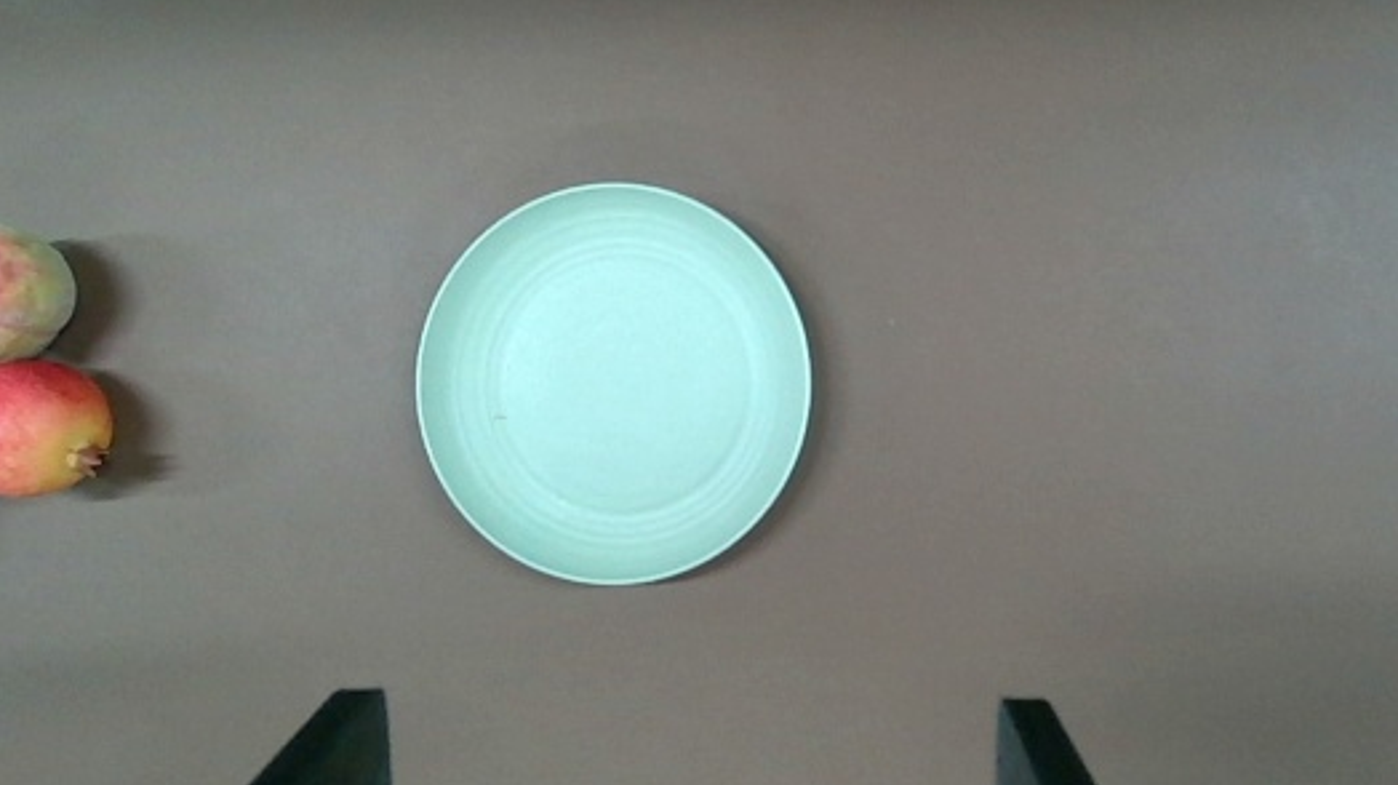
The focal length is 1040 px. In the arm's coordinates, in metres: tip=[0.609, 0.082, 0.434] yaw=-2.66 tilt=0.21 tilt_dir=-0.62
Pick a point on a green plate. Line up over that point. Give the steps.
Green plate: pixel (612, 348)
Spot straight below the gripper: (816, 494)
Offset right in the picture ≈ -0.117 m
Offset up in the picture ≈ 0.085 m
Picture right, in the arm's axes = (cos(yaw), sin(yaw)) = (cos(-2.66), sin(-2.66)) = (-0.886, -0.463)
Picture up, in the arm's axes = (-sin(yaw), cos(yaw)) = (0.463, -0.886)
Move = offset right × picture right + offset up × picture up = -0.117 × (-0.886, -0.463) + 0.085 × (0.463, -0.886) = (0.143, -0.021) m
Target = tip + move = (0.609, 0.082) + (0.143, -0.021) = (0.752, 0.061) m
Length of the move = √(0.143² + (-0.021)²) = 0.145 m
Lined up before the move (within 0.02 m)? 0.145 ≥ 0.02, so no
